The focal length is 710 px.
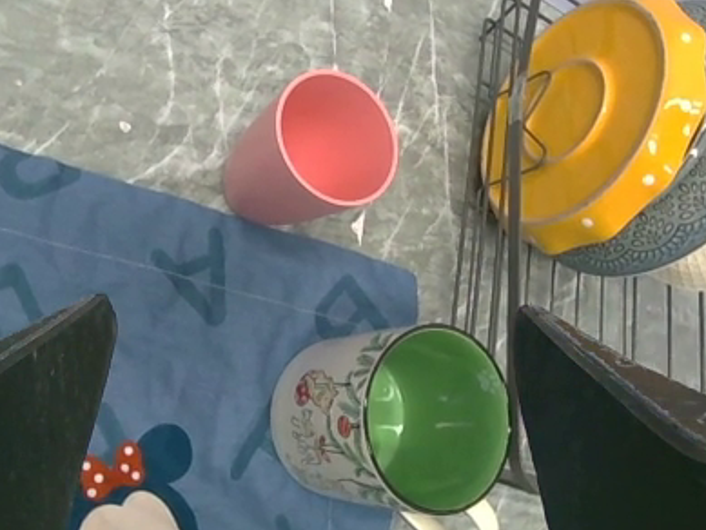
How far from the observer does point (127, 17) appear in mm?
444

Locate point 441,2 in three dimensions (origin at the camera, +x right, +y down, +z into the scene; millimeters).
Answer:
(77, -227, 606)

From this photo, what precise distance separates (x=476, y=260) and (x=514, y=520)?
0.659 feet

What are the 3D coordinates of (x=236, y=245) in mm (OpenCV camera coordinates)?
(-75, -13, 456)

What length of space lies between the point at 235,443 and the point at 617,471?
1.190ft

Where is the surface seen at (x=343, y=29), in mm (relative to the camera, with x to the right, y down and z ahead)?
(-7, -181, 540)

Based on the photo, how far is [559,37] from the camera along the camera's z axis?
536 mm

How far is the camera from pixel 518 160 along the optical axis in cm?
50.7

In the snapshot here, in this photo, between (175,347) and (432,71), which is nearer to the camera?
(175,347)

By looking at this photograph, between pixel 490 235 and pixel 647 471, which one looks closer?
pixel 647 471

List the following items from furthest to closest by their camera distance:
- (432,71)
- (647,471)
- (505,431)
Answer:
(432,71) > (505,431) > (647,471)

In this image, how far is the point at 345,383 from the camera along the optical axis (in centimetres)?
38.2

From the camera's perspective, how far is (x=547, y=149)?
20.17 inches

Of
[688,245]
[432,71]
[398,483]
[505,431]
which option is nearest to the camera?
[505,431]

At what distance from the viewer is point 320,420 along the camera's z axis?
395 millimetres

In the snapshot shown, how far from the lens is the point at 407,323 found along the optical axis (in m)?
0.52

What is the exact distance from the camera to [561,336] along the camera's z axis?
121mm

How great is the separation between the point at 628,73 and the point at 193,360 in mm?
336

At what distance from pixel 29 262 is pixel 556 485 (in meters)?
0.34

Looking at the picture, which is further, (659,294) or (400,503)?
(659,294)

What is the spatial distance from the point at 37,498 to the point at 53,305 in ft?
0.96

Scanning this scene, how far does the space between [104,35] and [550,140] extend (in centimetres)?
31.4

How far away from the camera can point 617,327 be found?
66.0 centimetres
